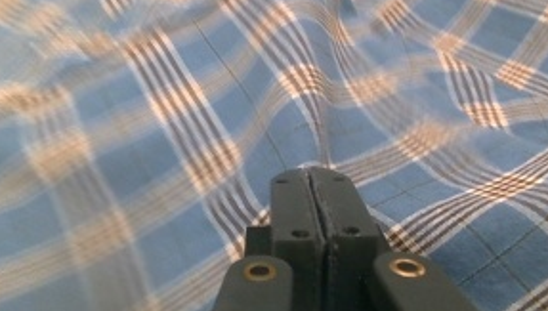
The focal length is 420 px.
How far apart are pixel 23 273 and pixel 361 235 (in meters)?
0.107

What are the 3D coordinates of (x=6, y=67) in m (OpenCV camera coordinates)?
(-0.133, -0.044, 0.207)

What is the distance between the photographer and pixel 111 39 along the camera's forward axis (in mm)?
214

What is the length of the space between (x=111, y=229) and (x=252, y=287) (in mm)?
93

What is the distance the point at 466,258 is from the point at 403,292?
59 mm

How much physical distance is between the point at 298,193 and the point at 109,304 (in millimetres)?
65

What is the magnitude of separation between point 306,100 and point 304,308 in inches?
4.11

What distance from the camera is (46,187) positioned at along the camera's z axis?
0.156 metres

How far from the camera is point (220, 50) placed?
20.3 cm

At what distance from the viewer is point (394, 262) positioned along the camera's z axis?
0.247ft

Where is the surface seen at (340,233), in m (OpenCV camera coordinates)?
(0.013, 0.015, 0.081)

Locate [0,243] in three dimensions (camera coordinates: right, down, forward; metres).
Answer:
(-0.093, 0.030, 0.138)

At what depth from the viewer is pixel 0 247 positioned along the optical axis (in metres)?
0.138

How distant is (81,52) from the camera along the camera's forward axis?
208 millimetres

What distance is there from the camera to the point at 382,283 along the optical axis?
0.070m

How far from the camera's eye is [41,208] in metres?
0.148

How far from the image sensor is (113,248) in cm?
13.7

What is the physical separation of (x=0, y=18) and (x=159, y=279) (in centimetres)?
19.0
